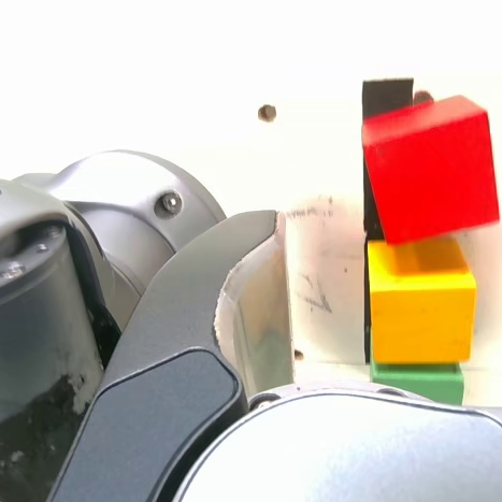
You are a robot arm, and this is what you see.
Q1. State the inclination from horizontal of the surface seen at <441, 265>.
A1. 83 deg

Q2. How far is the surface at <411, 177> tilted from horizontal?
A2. 1 deg

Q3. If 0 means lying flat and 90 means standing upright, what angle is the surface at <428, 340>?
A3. 1 deg

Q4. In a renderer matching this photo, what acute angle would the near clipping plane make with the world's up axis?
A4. 59 deg

